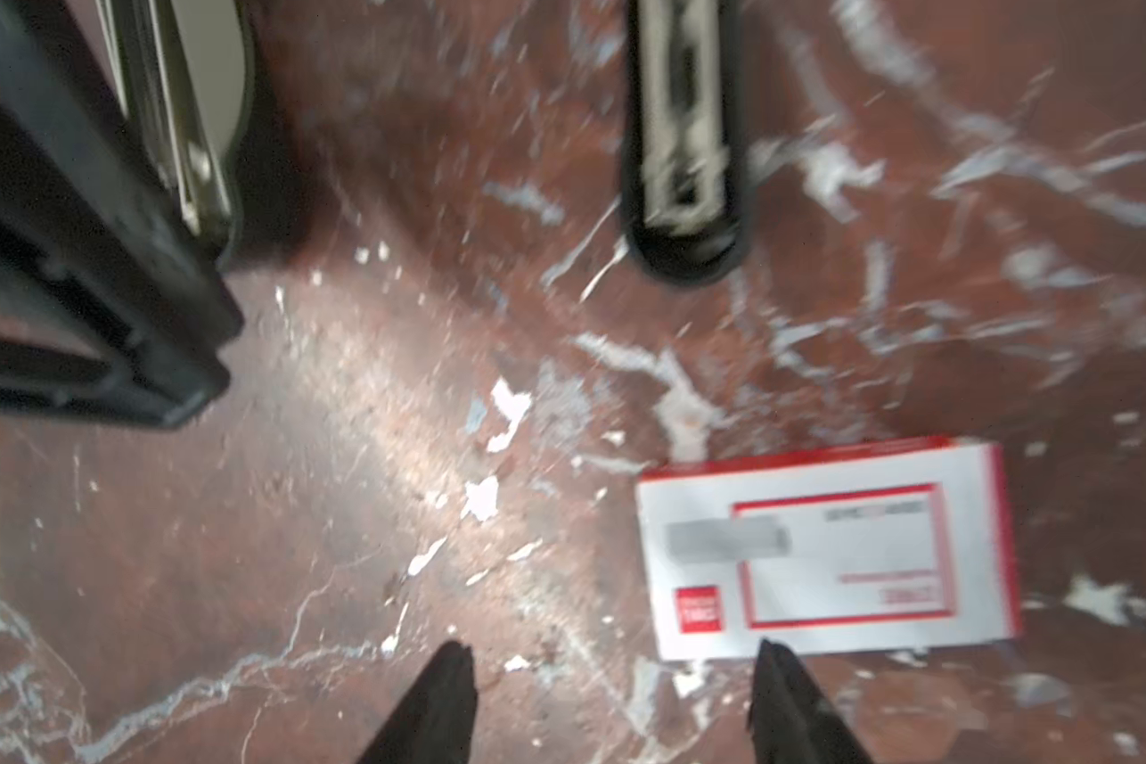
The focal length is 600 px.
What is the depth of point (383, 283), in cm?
16.0
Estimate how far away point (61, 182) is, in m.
0.078
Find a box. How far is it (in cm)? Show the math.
Pixel: (839, 550)
Edges: (647, 572), (1009, 534)
Size in the image = sqrt((1009 - 647)^2 + (572 - 534)^2) = 364 px
Real size ≈ 7.7 cm
Depth = focal length * real size / size in the image = 600 * 7.7 / 364 = 12.7 cm
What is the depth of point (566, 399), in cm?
15.2
